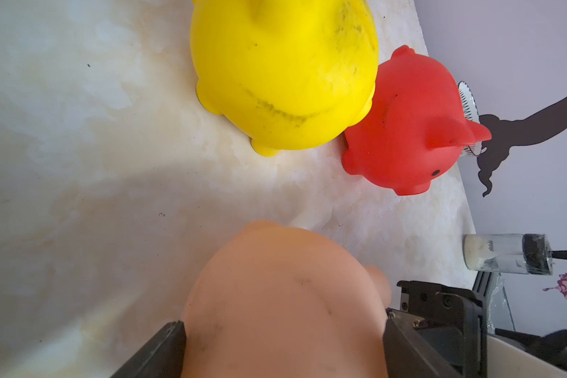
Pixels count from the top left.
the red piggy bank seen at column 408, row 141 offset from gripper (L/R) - 0.106 meters to the right
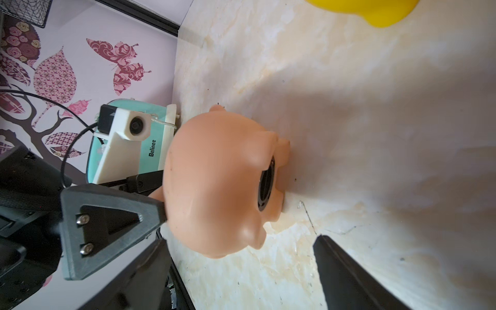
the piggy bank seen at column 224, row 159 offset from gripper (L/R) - 0.012 meters to the left
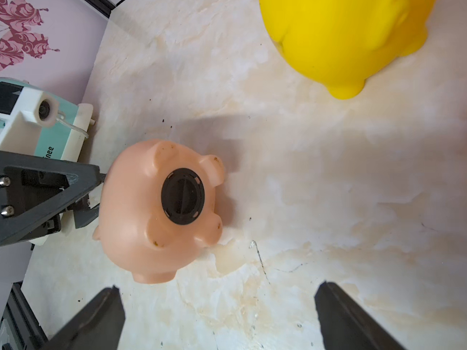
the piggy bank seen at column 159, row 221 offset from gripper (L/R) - 0.044 meters to the left
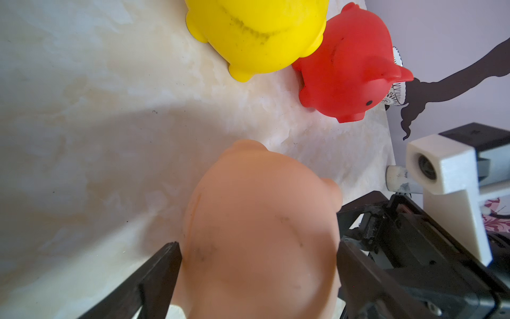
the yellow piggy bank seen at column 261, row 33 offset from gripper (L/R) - 0.003 meters to the right
